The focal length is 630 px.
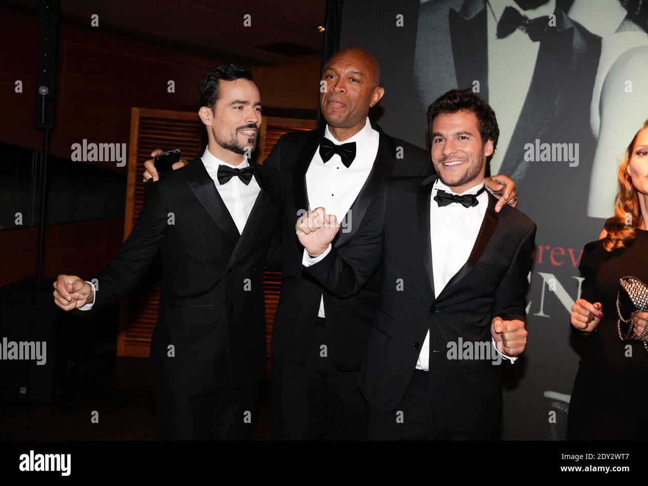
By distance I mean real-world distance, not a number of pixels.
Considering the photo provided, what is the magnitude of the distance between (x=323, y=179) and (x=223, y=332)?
0.84 meters

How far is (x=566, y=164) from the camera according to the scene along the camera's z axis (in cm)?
371

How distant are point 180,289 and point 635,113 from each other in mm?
2734

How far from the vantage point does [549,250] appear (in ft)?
12.3

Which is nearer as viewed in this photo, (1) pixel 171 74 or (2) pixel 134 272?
(2) pixel 134 272

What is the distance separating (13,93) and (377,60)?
12.4 feet

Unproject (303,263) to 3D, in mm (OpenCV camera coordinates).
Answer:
(-75, 74, 2334)

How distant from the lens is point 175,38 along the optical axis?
294 inches

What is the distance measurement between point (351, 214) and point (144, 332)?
13.2ft

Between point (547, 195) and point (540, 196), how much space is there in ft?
0.13

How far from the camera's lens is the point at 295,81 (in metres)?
9.24

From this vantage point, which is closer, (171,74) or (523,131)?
(523,131)

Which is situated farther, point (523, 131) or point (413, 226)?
point (523, 131)

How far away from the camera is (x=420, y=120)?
394 centimetres

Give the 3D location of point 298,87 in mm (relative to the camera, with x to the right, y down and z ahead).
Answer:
(-378, -2266, 9250)

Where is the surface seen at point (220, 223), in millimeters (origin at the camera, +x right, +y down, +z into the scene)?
(-420, -77, 2569)

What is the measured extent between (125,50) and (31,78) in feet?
5.30

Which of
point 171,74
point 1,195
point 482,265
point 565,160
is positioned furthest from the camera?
point 171,74

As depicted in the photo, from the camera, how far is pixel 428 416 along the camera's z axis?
7.61 feet

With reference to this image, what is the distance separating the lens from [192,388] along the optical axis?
2.54m

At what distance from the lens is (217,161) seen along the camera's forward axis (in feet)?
8.88

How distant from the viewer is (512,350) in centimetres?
222

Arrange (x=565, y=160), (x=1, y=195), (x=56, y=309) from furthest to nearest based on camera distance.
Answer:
(x=1, y=195)
(x=56, y=309)
(x=565, y=160)
